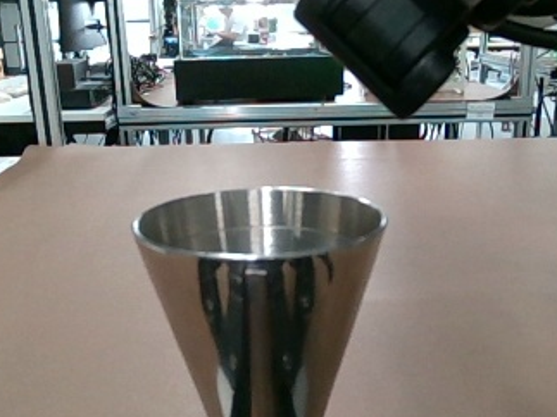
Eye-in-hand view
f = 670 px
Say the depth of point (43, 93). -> roughly 1.263 metres
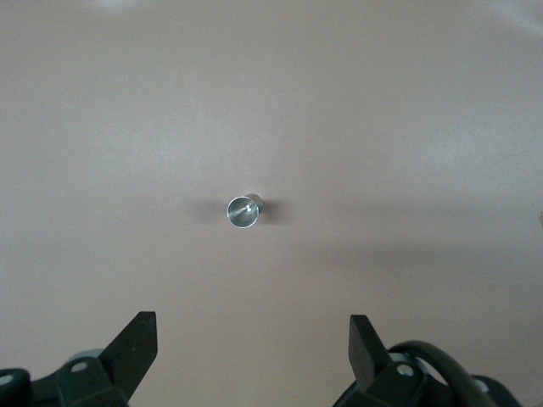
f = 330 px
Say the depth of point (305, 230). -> roughly 0.615 metres
